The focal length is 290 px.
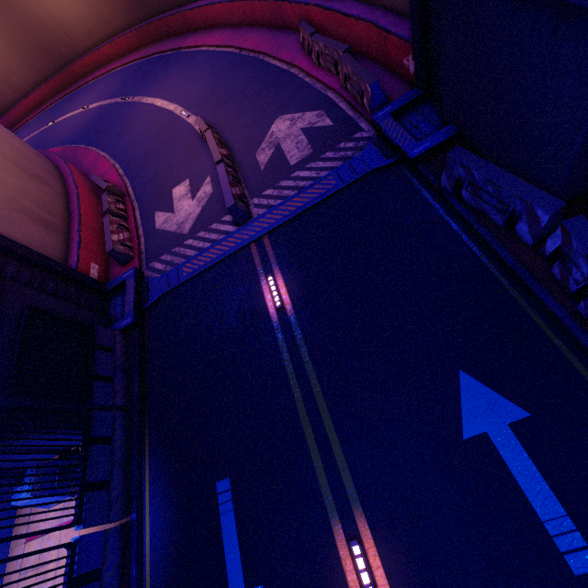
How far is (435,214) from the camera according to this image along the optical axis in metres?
7.20

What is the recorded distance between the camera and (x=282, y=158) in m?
10.8

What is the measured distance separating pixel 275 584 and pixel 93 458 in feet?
16.3

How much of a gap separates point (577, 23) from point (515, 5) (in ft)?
3.71

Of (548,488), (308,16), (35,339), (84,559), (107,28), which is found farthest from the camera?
(107,28)

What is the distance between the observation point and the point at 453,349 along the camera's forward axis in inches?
228

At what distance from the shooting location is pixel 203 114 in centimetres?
1516

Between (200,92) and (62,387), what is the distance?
16.3 m

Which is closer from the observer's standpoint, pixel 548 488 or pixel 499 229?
pixel 548 488

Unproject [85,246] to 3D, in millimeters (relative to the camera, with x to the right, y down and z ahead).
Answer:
(-8427, -1916, 11906)

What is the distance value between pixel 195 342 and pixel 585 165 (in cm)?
951

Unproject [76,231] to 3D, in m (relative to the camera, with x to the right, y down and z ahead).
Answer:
(-9.00, -2.57, 12.17)

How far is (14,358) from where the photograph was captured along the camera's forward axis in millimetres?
6762

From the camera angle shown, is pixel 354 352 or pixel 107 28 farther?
pixel 107 28

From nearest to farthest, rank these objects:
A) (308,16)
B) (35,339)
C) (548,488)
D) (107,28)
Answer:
(548,488) < (35,339) < (308,16) < (107,28)

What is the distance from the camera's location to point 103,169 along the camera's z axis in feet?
57.1

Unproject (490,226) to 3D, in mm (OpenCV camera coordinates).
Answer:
(4214, -1451, 6316)

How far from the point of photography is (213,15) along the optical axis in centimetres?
1892

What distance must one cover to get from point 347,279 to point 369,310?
3.37 ft

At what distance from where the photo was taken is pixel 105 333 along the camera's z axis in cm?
922

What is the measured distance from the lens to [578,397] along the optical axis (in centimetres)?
475

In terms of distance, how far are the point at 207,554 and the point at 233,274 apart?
680 cm

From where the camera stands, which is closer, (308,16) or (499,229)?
(499,229)
